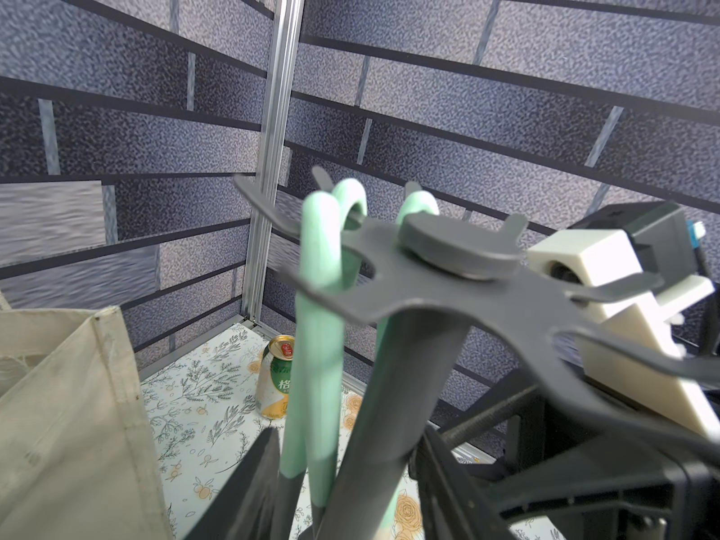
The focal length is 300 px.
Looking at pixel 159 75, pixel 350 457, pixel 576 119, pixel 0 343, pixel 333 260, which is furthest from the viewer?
pixel 576 119

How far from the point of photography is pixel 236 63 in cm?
47.8

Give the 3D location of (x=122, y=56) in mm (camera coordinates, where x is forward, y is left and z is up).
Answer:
(336, 277, 233)

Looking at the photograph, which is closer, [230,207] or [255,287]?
[230,207]

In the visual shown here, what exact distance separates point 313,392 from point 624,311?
125mm

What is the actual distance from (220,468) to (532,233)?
1.781ft

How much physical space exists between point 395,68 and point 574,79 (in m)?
0.243

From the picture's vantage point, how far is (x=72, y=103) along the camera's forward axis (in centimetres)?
30.9

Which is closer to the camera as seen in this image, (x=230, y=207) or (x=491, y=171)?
(x=491, y=171)

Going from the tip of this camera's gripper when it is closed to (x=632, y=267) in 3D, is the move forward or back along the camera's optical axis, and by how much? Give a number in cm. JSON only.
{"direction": "forward", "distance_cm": 2.5}

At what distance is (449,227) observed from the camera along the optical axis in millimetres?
68

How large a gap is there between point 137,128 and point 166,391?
0.364 m

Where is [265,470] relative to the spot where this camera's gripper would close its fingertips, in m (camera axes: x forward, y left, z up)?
(-0.017, 0.019, 0.001)

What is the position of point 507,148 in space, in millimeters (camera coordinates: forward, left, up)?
(456, -214, 166)

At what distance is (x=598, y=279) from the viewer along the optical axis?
0.121m

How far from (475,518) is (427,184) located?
19.36 inches

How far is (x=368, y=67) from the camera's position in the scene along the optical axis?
49.8 cm

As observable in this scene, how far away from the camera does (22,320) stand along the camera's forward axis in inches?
5.85

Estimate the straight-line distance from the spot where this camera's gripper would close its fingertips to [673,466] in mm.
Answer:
110

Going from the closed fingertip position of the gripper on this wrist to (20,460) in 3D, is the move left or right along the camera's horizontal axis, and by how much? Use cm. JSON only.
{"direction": "left", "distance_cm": 12.9}

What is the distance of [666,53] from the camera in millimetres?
373

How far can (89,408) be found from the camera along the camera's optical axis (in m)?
0.151

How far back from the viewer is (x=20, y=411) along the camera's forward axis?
0.376 feet

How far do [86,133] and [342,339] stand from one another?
1.425 feet

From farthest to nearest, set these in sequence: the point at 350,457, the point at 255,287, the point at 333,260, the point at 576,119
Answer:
1. the point at 255,287
2. the point at 576,119
3. the point at 350,457
4. the point at 333,260

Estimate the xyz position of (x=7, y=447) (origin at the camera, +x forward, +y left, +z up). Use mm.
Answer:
(110, 137, -64)
